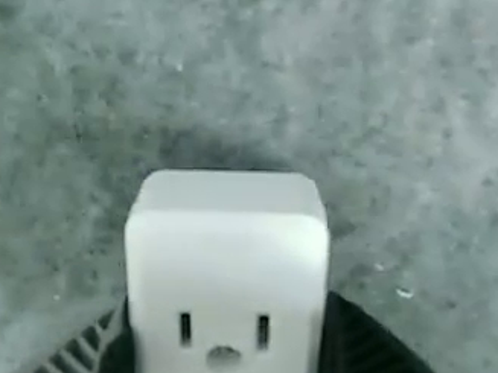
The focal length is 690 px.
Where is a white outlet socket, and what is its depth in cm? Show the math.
Position in the image: (226, 297)
Endpoints: (133, 331), (320, 331)
Size in the image = 320 - 133 = 187 px
Actual size ≈ 2.8 cm
Distance from the camera = focal length × actual size / size in the image = 690 × 2.8 / 187 = 10.3 cm
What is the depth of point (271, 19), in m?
0.104
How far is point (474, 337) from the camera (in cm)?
12.5
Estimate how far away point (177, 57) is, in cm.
10.6
